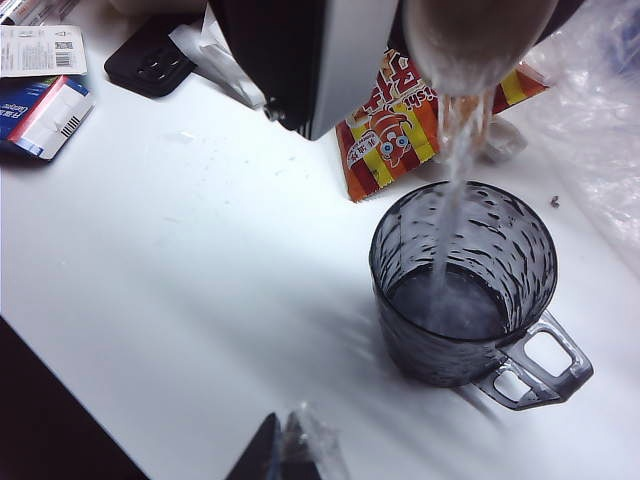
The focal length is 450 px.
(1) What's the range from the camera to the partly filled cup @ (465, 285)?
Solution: 27.5 centimeters
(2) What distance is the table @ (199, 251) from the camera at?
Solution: 32.5 centimeters
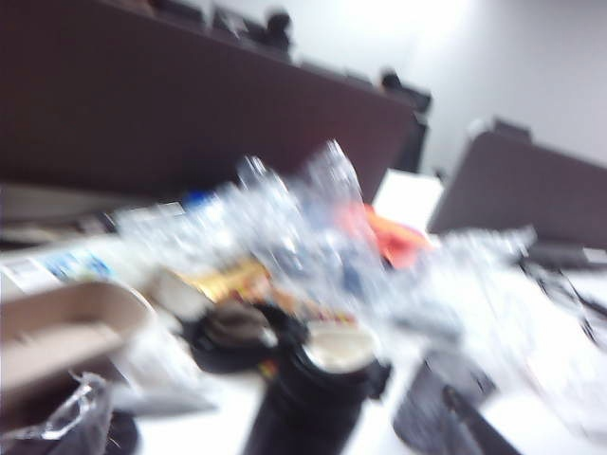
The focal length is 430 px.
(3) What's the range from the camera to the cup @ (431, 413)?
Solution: 45.6 centimeters
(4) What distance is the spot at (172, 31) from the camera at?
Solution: 62.1 centimeters
